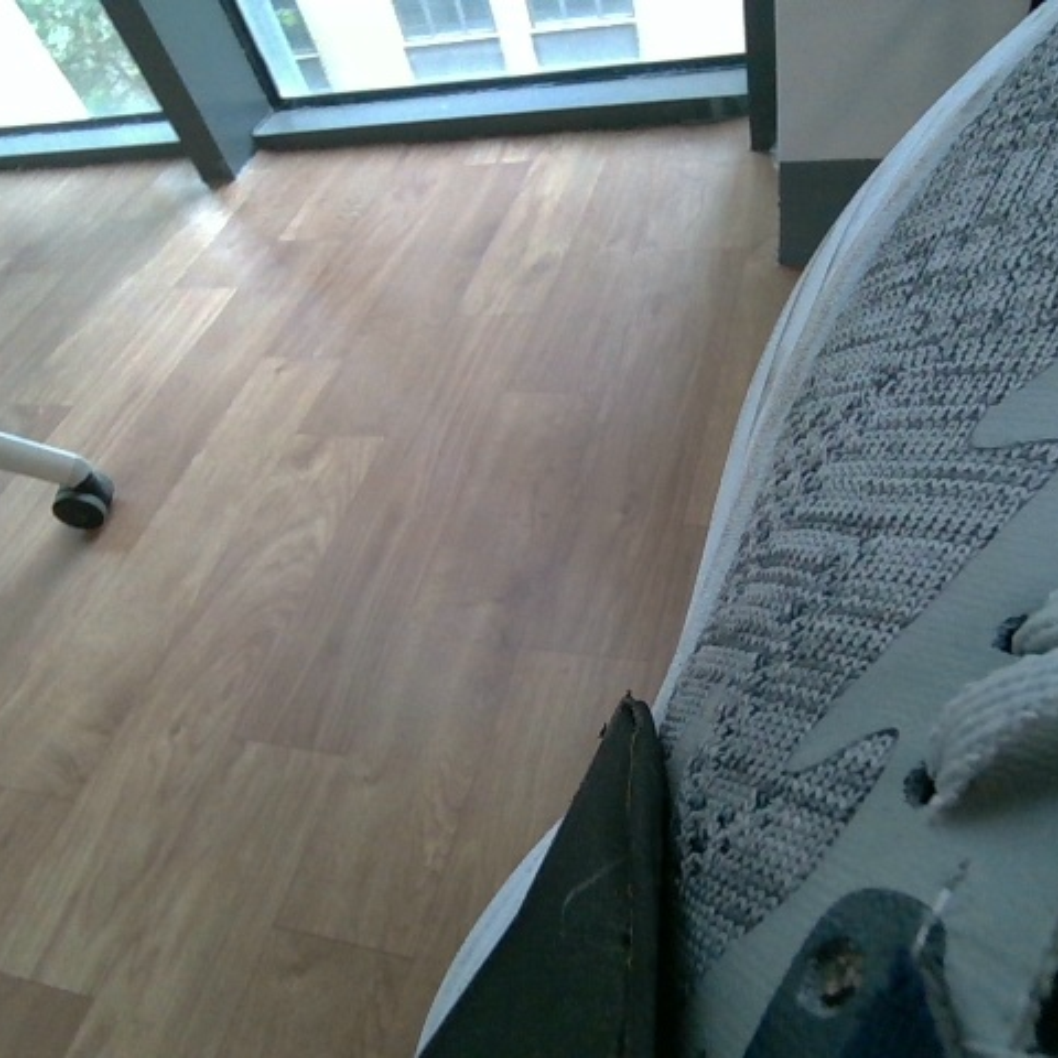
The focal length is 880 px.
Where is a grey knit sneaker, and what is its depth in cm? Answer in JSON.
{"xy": [964, 836], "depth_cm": 6.2}
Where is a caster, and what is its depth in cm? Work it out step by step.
Position in the image: (82, 505)
Edges: (72, 524), (98, 473)
Size in pixels = sqrt((98 - 72)**2 + (524 - 473)**2) = 57 px
True size ~ 5.7 cm
Distance = focal length * true size / size in pixels = 880 * 5.7 / 57 = 88.0 cm
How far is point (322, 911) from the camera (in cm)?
57.6
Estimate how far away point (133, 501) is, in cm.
89.0
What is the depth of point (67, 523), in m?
0.884
